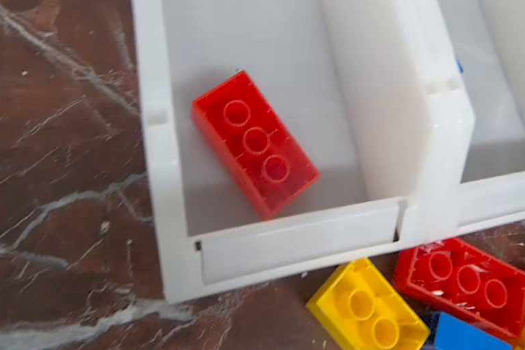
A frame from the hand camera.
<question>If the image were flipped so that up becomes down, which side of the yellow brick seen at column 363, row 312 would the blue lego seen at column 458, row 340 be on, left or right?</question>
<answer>right</answer>
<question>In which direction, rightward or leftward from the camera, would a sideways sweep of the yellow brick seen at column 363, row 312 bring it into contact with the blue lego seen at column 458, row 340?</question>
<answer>rightward</answer>
